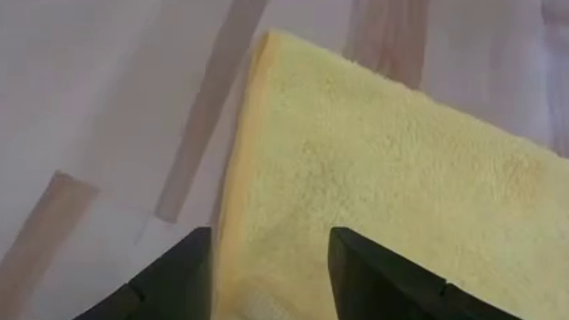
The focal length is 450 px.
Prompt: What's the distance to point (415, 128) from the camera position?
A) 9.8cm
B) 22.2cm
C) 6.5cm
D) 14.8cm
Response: B) 22.2cm

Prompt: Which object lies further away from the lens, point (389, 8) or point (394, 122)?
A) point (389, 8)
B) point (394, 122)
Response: A) point (389, 8)

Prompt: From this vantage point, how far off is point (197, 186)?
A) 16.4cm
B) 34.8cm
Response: A) 16.4cm

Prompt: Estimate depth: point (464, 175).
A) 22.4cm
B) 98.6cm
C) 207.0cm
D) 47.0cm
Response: A) 22.4cm

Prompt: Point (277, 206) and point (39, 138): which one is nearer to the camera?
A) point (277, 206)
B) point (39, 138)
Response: B) point (39, 138)

